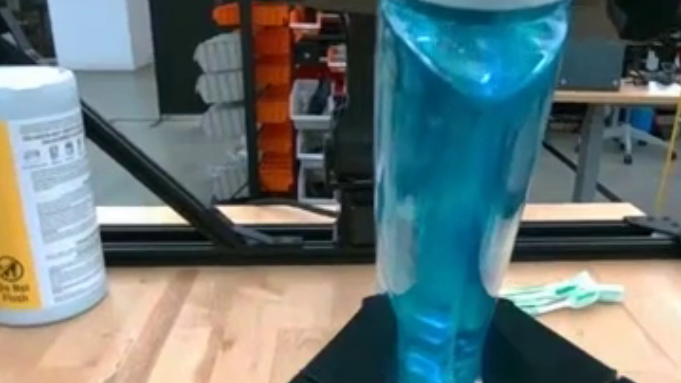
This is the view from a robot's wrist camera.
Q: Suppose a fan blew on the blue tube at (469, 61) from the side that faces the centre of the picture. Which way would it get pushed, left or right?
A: right
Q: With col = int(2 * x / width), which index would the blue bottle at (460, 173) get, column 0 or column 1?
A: column 1
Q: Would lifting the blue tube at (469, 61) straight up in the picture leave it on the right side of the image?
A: yes
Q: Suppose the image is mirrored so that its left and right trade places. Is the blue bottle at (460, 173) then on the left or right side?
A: left
